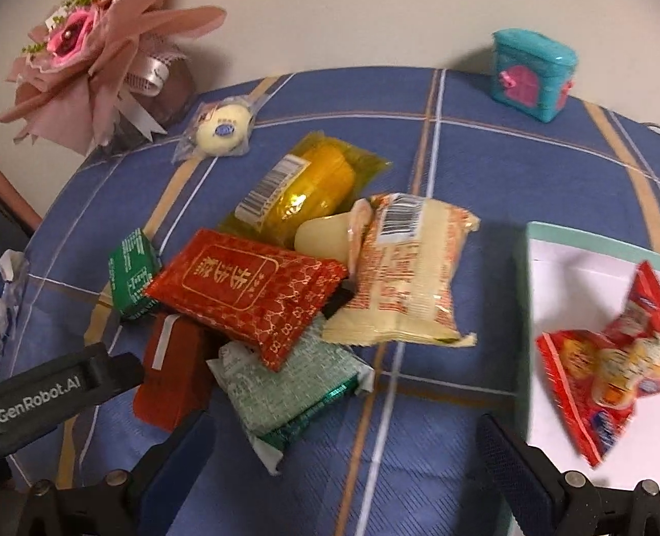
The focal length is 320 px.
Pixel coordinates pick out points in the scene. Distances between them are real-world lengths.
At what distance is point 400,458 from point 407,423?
17 millimetres

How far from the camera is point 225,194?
25.3 centimetres

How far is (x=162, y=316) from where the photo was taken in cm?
16.8

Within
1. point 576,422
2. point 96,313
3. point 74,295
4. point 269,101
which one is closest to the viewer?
point 576,422

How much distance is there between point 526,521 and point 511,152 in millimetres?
254

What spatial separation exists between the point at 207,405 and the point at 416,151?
0.755ft

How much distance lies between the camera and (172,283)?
0.570 feet

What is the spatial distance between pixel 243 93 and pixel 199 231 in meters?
0.296

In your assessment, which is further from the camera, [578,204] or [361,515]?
[578,204]

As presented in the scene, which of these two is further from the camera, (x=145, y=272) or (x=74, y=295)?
(x=74, y=295)

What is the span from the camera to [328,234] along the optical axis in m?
0.160

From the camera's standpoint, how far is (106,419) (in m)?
0.162

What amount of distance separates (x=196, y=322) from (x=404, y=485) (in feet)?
0.442

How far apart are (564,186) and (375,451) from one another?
0.231 meters

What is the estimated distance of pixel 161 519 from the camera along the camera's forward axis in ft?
0.174

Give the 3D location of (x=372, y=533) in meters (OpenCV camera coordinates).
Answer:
(0.018, 0.119, 0.104)

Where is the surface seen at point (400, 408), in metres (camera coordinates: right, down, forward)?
(0.034, 0.066, 0.137)

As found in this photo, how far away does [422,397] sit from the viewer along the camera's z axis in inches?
5.41

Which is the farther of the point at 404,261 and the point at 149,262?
the point at 149,262

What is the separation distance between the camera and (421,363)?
14.7 centimetres

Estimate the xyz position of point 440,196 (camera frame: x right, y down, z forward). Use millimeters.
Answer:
(74, -50, 201)

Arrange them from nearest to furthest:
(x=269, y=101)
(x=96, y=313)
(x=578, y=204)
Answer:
(x=578, y=204)
(x=96, y=313)
(x=269, y=101)

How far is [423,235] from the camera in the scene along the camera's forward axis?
14.1 cm
